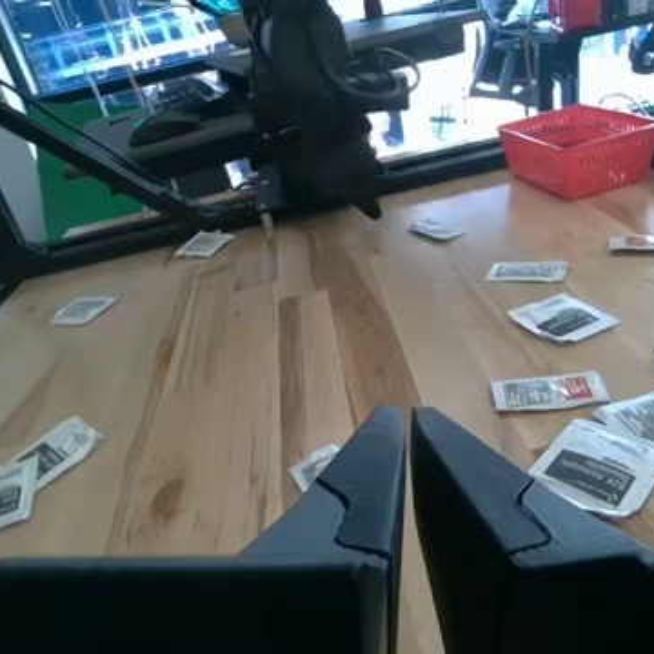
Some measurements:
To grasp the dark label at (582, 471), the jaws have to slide right.
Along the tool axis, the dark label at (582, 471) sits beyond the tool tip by 0.145 m.
